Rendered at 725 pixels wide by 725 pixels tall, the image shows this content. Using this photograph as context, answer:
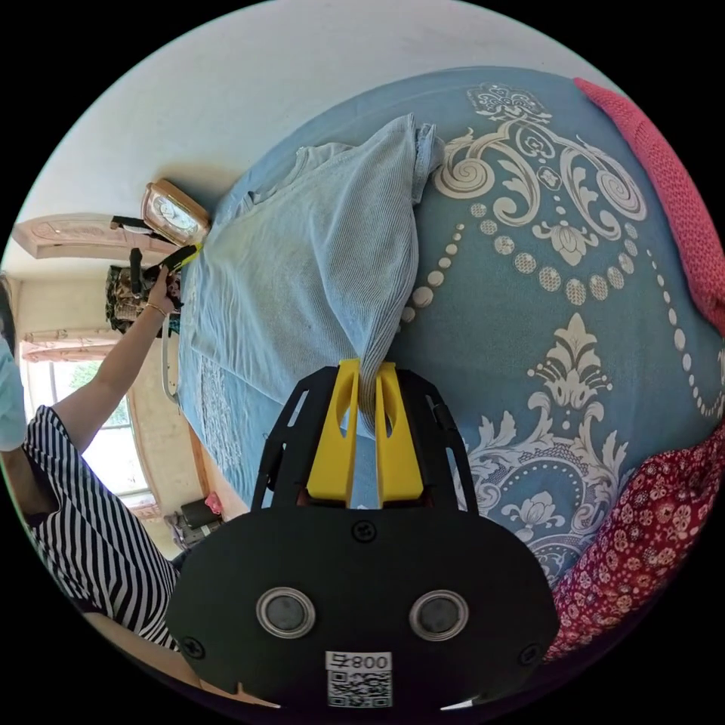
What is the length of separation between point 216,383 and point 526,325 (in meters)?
0.752

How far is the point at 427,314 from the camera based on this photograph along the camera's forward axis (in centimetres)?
21.2

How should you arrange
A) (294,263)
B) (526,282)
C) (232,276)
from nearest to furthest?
(526,282) → (294,263) → (232,276)

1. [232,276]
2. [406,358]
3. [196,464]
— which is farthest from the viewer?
[196,464]

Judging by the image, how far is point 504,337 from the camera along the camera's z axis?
0.170m

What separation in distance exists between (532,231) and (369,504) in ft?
1.244

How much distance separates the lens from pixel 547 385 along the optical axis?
5.82 inches

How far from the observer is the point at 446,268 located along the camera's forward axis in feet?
0.648

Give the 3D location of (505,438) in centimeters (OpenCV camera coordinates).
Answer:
(12.9, 6.6, 16.7)

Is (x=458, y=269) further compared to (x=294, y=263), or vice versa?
(x=294, y=263)

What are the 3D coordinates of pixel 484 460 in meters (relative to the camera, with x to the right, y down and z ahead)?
(0.116, 0.091, 0.179)

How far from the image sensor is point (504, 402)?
0.170 meters

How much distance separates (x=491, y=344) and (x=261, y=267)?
41.1 centimetres

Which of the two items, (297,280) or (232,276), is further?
(232,276)

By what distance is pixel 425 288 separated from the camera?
212mm

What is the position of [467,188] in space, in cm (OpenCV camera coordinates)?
(11.4, -20.4, 17.1)

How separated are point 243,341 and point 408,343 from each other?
34.4cm

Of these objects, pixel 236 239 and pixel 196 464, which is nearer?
pixel 236 239

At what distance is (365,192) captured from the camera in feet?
0.620

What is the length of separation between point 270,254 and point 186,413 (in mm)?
1091

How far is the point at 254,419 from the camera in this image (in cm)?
42.5

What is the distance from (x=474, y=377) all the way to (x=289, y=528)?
191 mm

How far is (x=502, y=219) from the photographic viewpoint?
0.158 m
